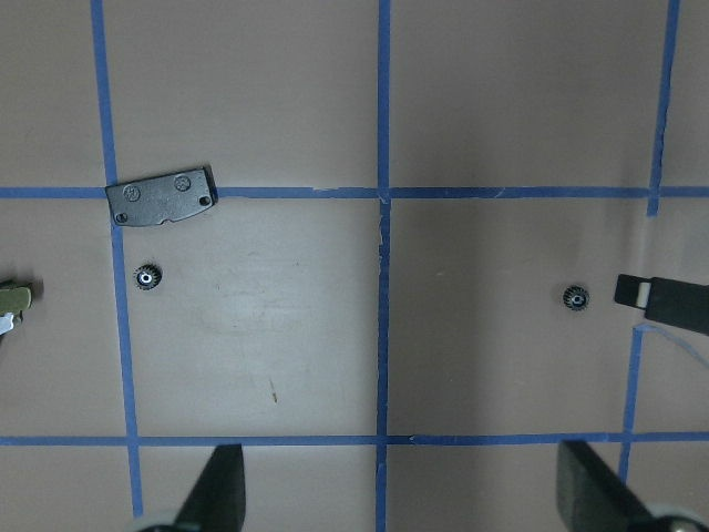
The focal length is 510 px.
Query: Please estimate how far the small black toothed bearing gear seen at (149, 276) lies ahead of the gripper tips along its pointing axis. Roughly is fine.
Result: 30 cm
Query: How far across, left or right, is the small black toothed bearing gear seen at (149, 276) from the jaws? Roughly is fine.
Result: 20 cm to the left
